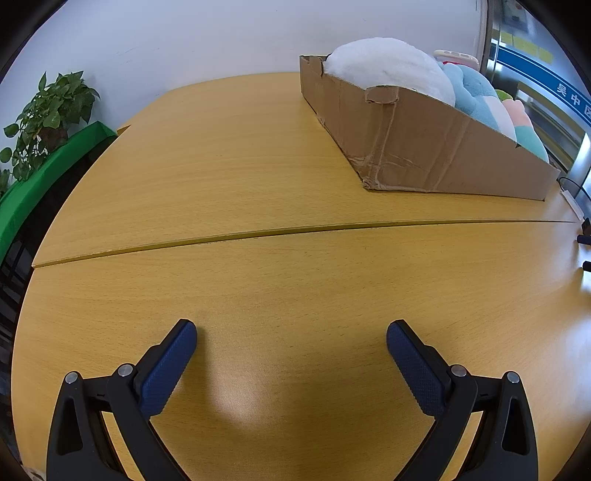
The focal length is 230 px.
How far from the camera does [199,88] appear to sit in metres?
0.51

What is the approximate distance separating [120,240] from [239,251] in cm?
11.0

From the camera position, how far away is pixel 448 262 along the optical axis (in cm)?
13.7

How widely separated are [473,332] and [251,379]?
0.450 feet

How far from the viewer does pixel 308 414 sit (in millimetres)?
87

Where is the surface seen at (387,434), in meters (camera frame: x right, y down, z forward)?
(0.046, 0.088, 0.078)

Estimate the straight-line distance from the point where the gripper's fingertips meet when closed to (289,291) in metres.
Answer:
0.01

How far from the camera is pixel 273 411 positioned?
0.09 meters

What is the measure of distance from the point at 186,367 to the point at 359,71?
274mm

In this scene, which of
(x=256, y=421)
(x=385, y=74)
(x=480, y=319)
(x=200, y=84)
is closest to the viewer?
(x=256, y=421)

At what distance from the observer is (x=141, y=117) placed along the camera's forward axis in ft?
1.26

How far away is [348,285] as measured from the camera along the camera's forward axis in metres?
0.13

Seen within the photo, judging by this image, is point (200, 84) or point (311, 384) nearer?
point (311, 384)

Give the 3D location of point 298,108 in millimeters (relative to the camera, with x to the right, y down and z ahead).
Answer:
(9, -237, 314)

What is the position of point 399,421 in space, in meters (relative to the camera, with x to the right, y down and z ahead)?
(0.053, 0.083, 0.081)

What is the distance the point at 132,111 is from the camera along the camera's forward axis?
0.61m

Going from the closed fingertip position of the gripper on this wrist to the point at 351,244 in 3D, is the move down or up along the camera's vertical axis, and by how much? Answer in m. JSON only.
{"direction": "up", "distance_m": 0.042}

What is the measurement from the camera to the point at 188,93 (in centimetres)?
47.4

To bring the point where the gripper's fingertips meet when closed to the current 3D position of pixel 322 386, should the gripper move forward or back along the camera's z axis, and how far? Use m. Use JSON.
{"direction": "back", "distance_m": 0.035}

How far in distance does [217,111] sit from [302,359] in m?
0.40

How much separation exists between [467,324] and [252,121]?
33.3 centimetres

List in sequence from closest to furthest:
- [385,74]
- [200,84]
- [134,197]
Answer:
1. [385,74]
2. [134,197]
3. [200,84]

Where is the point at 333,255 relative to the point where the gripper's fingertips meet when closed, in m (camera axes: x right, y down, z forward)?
(0.026, -0.035, 0.011)

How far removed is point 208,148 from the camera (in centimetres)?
23.1

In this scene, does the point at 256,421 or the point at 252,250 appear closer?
the point at 256,421

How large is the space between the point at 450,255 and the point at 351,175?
111mm
